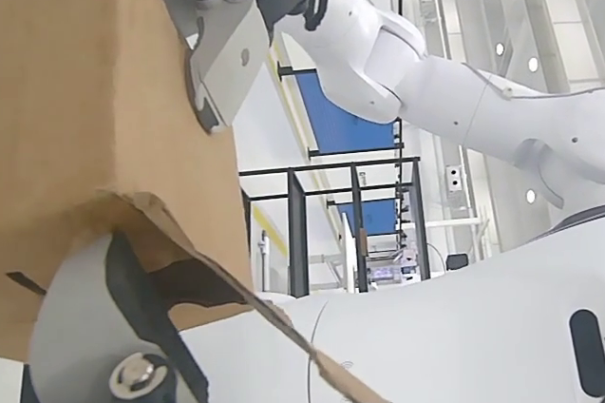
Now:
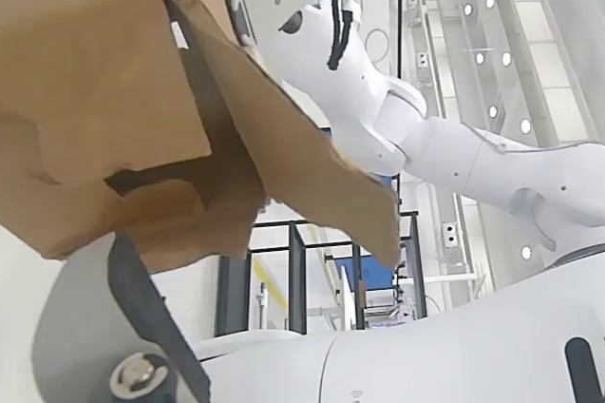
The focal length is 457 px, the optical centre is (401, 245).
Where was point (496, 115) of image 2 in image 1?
[502, 53]
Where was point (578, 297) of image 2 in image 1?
[585, 265]
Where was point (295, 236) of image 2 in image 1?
[295, 183]
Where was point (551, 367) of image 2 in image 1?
[554, 341]
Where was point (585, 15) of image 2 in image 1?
out of view
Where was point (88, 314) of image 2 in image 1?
on the gripper
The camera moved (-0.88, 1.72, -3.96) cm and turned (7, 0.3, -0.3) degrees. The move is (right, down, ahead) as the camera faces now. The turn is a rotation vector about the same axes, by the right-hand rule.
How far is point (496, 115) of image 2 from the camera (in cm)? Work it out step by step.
Same point in image 1: (502, 53)
Lens distortion: small
Corrected for the turn = (502, 53) rotated by (-7, -0.3, 0.3) degrees = (496, 116)
Disparity in y = 116 - 115 = 1 px, too small to triangulate
Depth ~ 646.0 cm
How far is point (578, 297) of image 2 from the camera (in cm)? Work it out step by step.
Same point in image 1: (585, 265)
Lens distortion: small
Corrected for the turn = (585, 265) rotated by (-7, -0.3, 0.3) degrees = (584, 322)
Disparity in y = 322 - 297 = 25 px
Pixels from centre = 322 - 245 = 77 px
Depth = (focal length * move down - pixels from centre * move ahead) / disparity = (457 * 1.72 - 77 * (-3.96)) / 25 = (786.04 - (-304.92)) / 25 = 1090.96 / 25 = 43.6 cm
